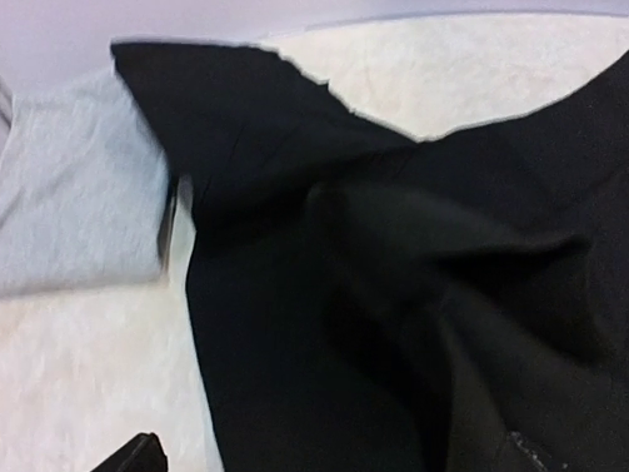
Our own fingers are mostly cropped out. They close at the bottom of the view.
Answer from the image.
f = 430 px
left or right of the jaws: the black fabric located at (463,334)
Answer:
right
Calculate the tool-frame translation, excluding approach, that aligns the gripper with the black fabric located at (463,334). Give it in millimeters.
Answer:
61 mm to the right and 28 mm down
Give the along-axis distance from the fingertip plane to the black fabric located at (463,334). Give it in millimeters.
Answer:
about 88 mm
